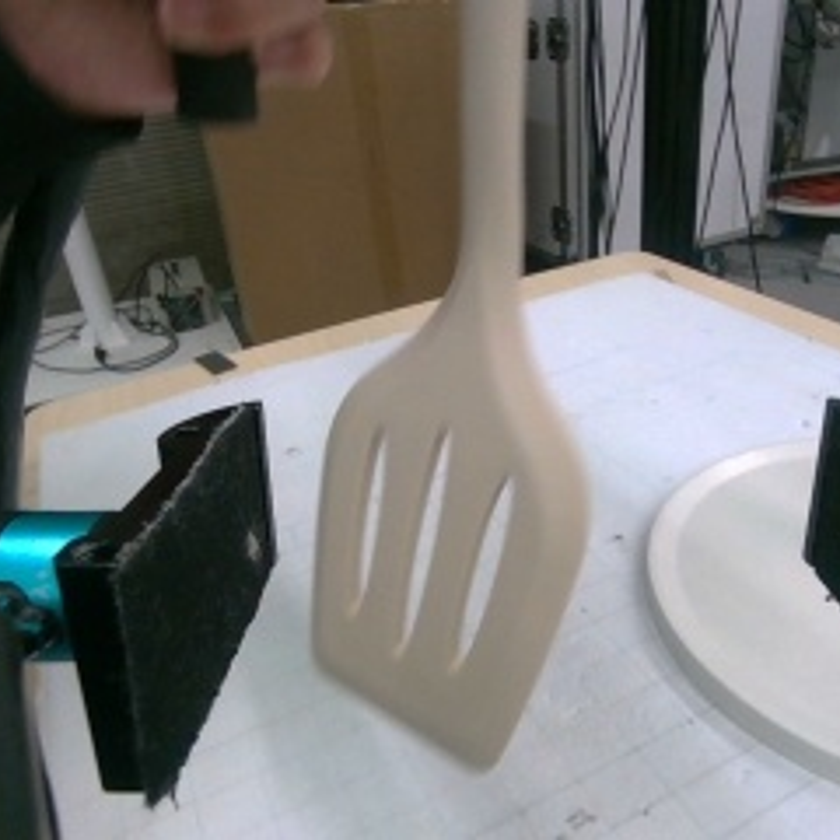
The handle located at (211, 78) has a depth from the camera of 0.22 m.
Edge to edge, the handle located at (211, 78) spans 0.02 m.
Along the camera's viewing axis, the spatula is 0.15 m out.
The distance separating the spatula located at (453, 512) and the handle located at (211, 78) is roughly 0.16 m.
